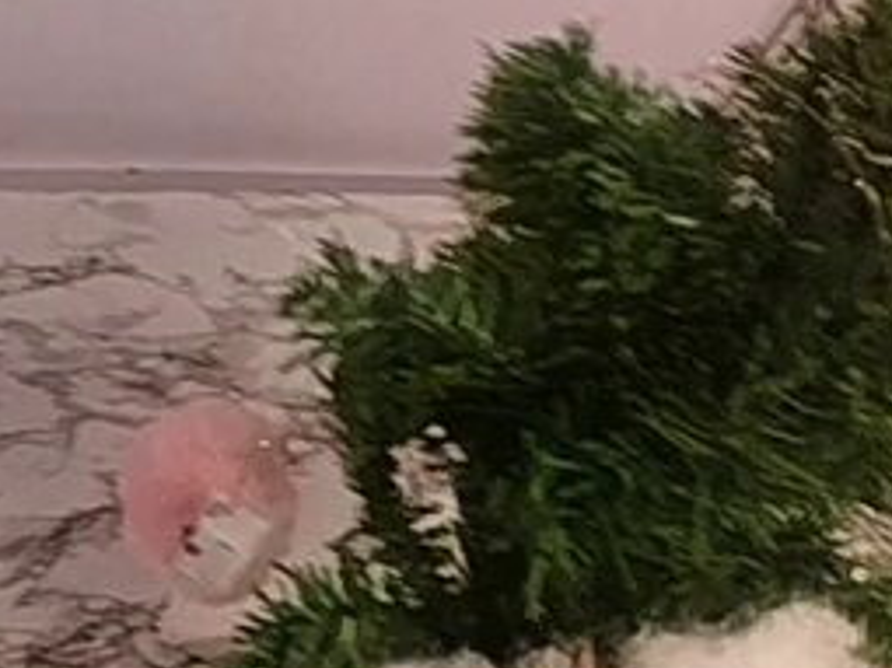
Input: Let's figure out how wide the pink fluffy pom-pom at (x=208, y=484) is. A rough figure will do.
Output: 5 cm
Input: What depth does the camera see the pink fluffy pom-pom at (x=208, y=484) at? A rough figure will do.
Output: 33 cm
